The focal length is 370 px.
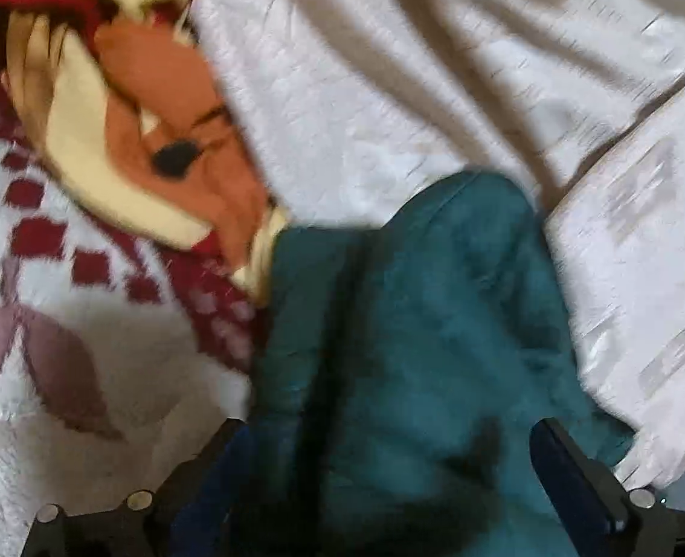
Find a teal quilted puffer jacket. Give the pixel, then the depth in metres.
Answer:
[424, 306], 0.139 metres

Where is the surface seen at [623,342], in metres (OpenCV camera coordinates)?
(0.369, 0.076, 0.383)

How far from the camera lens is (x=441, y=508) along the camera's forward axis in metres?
0.098

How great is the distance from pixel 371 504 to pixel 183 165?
0.568 feet

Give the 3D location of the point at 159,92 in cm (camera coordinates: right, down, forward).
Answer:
(-9.1, -9.2, 15.0)

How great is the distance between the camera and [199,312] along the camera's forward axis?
17.9cm

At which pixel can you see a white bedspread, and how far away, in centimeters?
(455, 64), 28.2 centimeters

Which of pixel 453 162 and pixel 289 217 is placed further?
pixel 453 162

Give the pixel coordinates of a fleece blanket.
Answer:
(32, 336)

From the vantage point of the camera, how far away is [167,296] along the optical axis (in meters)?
0.169

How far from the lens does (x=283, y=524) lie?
102 millimetres

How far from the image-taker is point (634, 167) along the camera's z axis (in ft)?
0.885

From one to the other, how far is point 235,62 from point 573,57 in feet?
0.967

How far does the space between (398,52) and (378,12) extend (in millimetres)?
44

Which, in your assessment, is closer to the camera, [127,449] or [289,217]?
[127,449]

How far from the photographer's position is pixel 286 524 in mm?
102

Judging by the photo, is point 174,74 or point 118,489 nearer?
point 118,489

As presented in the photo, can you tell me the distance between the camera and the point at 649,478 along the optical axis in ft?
1.362

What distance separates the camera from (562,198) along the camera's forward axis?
0.985 feet

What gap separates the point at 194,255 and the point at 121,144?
2.88 inches
